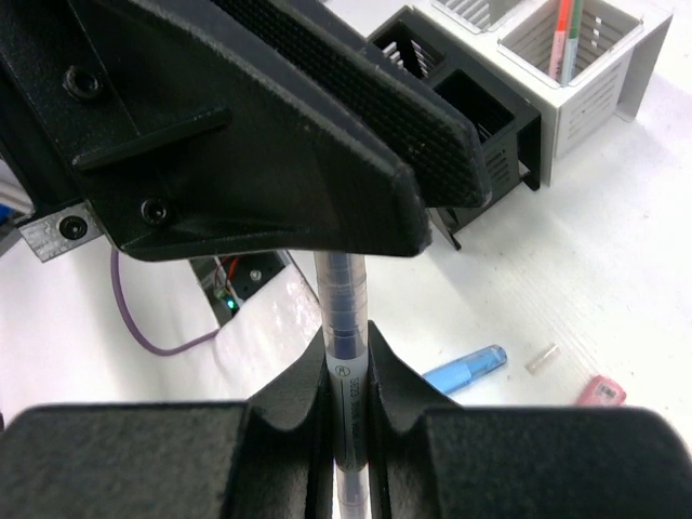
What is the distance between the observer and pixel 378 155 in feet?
0.176

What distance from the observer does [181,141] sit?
8.0 centimetres

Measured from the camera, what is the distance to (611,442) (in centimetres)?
3.2

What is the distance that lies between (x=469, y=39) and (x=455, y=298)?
0.796 ft

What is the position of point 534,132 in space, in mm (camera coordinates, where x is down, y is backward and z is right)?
(-113, -358, 152)

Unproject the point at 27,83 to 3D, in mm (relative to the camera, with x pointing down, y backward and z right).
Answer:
(-36, -83, -65)

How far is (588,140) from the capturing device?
436 mm

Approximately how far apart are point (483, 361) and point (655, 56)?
0.297 metres

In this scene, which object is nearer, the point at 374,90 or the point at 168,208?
the point at 374,90

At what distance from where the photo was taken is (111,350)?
0.593 meters

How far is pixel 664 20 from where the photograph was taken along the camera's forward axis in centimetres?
31.2

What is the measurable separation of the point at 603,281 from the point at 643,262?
0.038 m

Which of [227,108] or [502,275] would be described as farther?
[502,275]

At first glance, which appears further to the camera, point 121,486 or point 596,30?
point 596,30

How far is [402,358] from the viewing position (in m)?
0.440

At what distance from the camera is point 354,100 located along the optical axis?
0.064 metres

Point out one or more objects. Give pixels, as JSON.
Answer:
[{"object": "clear-barrelled pen", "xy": [344, 314]}]

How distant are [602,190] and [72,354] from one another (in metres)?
0.720
